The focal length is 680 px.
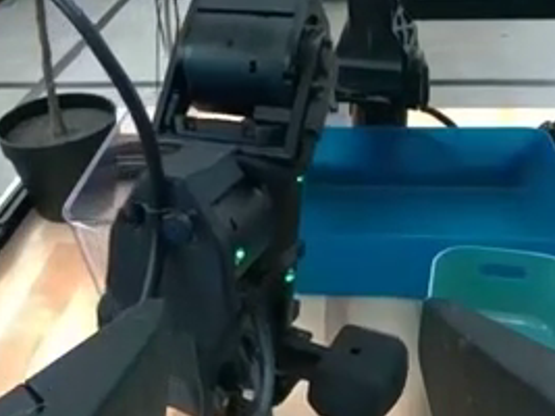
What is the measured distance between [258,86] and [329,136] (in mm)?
365

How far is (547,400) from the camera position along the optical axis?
73mm

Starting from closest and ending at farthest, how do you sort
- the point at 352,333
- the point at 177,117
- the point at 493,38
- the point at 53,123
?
the point at 177,117 → the point at 352,333 → the point at 53,123 → the point at 493,38

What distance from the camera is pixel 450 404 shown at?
0.10m

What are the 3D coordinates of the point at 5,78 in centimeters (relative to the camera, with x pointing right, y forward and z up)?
(-138.3, 332.7, 65.9)

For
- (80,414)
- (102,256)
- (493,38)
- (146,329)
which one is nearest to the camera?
(80,414)

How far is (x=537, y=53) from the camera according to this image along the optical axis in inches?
123.20

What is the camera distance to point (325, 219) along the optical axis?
25.97 inches

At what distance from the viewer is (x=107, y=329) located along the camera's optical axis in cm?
9.1

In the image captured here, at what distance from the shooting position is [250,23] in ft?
1.08

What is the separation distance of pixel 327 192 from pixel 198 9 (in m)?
0.38

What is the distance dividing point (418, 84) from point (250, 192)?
1.263ft

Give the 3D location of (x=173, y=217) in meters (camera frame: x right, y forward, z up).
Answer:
(-0.044, 0.278, -0.004)

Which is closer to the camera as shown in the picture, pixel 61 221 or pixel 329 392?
pixel 329 392

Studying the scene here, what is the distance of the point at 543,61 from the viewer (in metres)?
3.06

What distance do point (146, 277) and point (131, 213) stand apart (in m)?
0.03

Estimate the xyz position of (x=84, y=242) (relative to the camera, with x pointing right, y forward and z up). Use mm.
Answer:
(-150, 513, -26)

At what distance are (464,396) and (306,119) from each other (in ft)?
0.79

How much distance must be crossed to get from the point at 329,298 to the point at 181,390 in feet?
0.85

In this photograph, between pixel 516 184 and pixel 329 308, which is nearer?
pixel 329 308

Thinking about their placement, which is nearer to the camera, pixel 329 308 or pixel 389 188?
pixel 329 308

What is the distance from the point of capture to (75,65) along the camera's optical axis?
342.0cm

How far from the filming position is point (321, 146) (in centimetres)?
69.2
